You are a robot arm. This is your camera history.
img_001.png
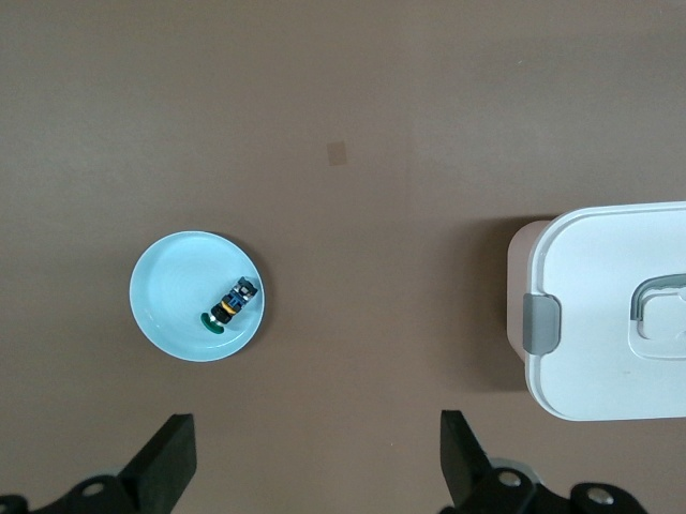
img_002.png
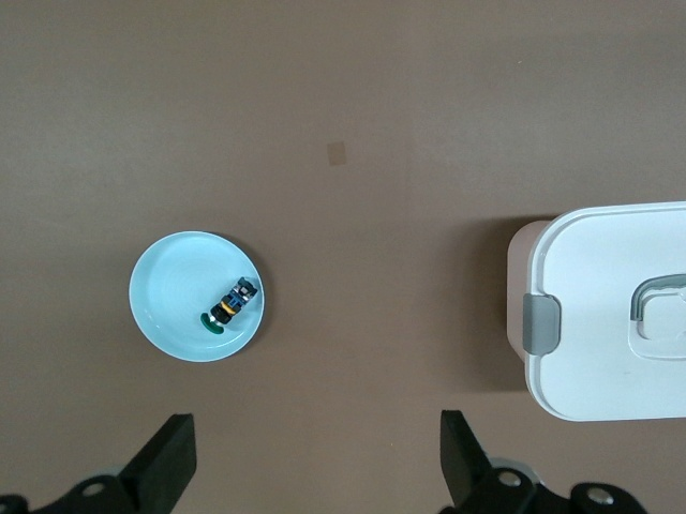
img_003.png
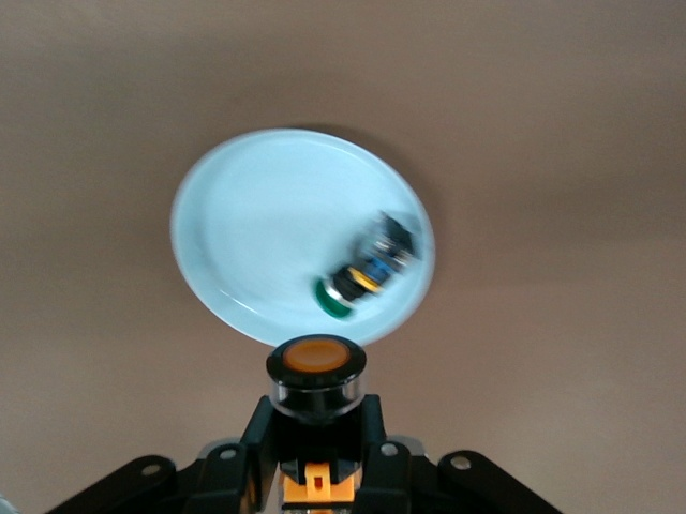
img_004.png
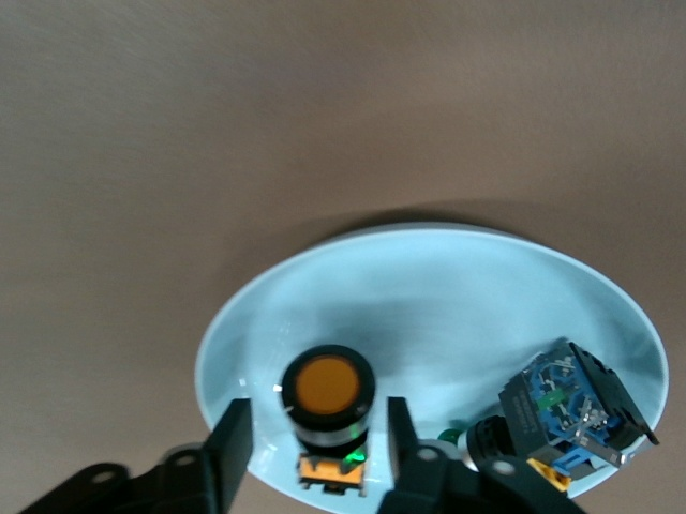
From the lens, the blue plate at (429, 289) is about 15.4 cm away.
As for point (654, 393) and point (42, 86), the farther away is point (654, 393).
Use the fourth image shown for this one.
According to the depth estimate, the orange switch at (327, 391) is 14.8 cm from the camera.
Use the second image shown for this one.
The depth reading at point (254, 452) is 63.0 cm.
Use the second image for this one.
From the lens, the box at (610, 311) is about 43.9 cm away.
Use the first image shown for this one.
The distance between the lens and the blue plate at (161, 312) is 58.7 cm.
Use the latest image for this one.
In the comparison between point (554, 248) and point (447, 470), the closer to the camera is point (447, 470).
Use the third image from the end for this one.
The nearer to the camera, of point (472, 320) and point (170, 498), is point (170, 498).
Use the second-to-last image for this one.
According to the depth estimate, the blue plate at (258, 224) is 30.7 cm from the camera.
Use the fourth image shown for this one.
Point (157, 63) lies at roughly 12.0 cm from the camera.
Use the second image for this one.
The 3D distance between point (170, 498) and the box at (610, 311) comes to 45.8 cm.
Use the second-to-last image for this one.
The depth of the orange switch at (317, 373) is 14.1 cm.
